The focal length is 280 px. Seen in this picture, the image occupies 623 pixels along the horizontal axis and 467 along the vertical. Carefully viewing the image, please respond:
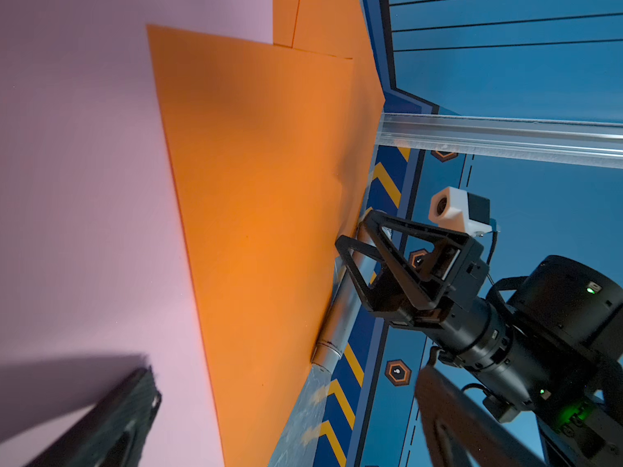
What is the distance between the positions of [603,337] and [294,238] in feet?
0.83

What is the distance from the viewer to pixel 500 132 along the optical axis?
46.2 cm

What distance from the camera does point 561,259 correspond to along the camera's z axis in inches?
9.94

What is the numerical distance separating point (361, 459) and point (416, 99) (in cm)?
61.6

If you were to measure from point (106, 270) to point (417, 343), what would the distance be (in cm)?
54.0

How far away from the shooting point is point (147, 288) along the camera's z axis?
0.09 metres

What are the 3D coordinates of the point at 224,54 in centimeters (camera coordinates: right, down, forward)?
(-3.1, -5.9, 9.3)

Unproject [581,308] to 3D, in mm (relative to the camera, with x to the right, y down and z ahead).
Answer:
(210, 54, 238)

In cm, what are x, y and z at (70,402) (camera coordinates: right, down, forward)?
(-6.5, 4.3, 7.0)

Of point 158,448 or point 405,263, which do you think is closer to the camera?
point 158,448

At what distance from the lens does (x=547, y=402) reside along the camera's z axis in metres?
0.25

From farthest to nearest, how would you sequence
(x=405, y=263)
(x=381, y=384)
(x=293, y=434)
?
(x=381, y=384) → (x=293, y=434) → (x=405, y=263)

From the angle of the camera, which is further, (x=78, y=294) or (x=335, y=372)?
(x=335, y=372)

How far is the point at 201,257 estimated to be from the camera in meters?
0.11

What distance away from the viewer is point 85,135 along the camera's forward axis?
60 millimetres

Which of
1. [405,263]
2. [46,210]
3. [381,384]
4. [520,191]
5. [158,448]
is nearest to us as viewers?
[46,210]

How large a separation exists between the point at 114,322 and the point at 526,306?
11.98 inches

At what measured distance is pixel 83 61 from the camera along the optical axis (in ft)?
0.18

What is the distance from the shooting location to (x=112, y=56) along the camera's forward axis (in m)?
0.06

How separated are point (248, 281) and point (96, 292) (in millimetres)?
77

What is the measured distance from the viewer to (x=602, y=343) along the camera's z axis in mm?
239

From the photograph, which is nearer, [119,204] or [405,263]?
[119,204]

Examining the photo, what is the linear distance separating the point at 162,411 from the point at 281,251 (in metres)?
0.10
